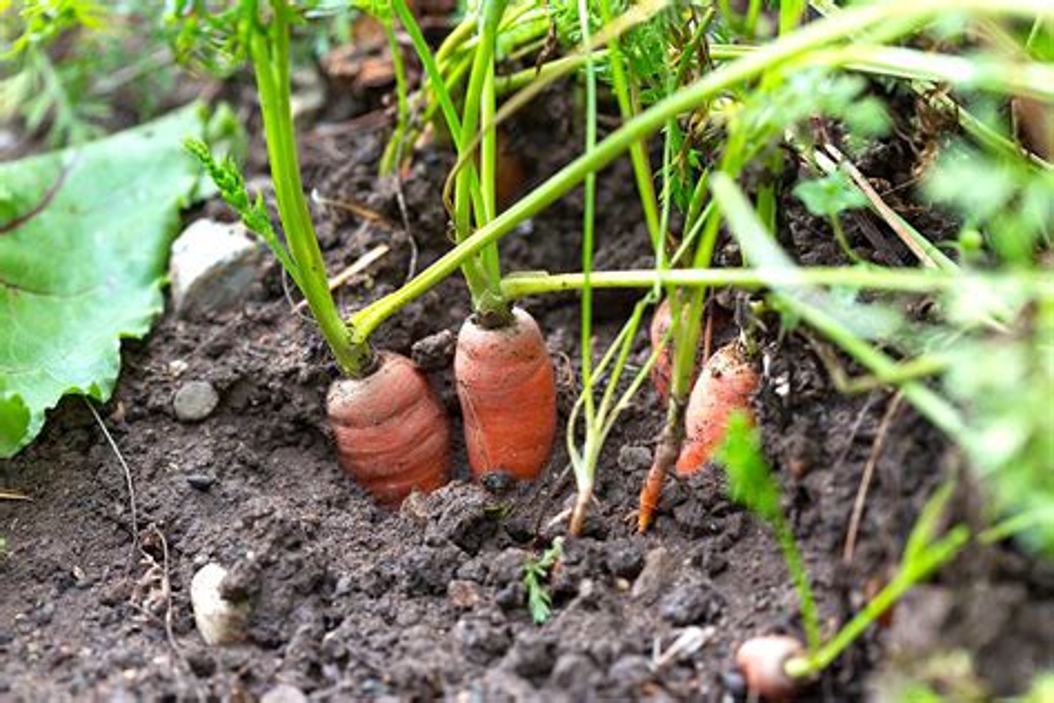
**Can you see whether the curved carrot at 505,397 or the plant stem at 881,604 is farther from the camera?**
The curved carrot

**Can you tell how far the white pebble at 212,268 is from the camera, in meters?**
0.741 meters

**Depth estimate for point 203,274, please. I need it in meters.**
0.740 meters

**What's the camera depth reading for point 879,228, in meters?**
0.645 meters

